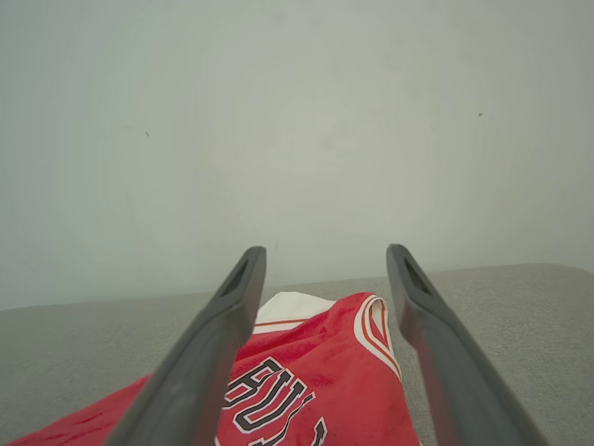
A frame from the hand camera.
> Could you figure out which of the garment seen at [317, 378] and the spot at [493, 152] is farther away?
the spot at [493, 152]
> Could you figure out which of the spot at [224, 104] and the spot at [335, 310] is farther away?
the spot at [224, 104]
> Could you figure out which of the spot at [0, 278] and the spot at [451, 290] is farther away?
the spot at [0, 278]
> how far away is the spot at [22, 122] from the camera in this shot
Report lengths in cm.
63.1 centimetres
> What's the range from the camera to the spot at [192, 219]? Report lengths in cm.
62.4 centimetres
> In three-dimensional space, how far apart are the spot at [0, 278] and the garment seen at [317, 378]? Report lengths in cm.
89.6 centimetres
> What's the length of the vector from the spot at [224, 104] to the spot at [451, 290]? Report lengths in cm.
46.6 centimetres
